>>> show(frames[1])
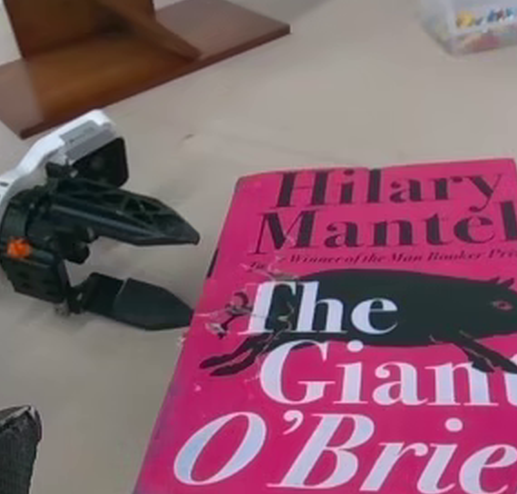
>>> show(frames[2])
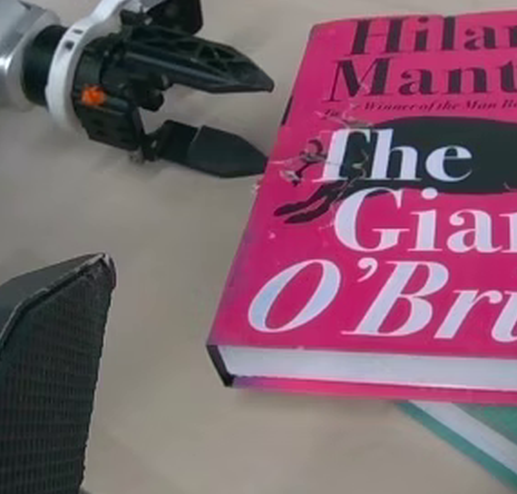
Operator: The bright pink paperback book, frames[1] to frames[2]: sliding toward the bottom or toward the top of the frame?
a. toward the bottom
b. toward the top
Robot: b. toward the top
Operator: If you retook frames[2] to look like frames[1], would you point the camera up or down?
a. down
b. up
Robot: b. up
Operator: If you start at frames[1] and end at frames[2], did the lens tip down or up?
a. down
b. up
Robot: a. down
